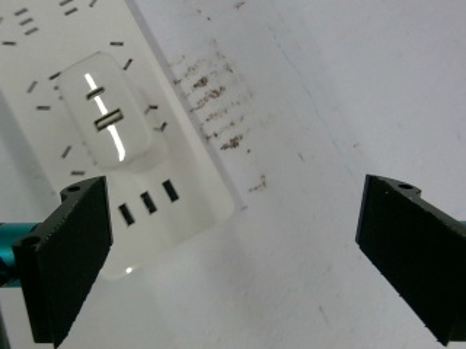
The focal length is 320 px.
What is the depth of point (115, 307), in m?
0.202
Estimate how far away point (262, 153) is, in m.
0.211
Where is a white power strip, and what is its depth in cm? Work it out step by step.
Pixel: (37, 35)
Edge pixels: (29, 143), (162, 71)
Apparent size = sqrt((162 - 29)^2 + (143 - 71)^2) = 151 px
True size: about 8.5 cm
Depth = focal length * true size / apparent size = 320 * 8.5 / 151 = 18.0 cm
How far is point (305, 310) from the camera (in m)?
0.208
